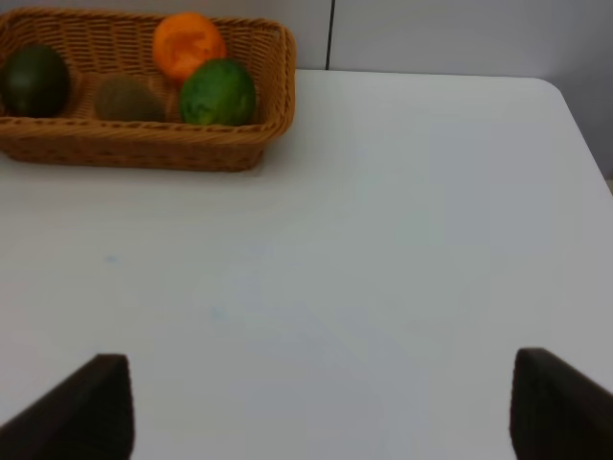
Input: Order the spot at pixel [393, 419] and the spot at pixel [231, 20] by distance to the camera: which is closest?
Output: The spot at pixel [393, 419], it seems.
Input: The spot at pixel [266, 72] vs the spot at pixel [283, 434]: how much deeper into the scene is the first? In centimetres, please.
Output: By about 23.8 centimetres.
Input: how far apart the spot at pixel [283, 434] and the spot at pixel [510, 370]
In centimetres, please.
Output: Best guess: 16.9 centimetres.
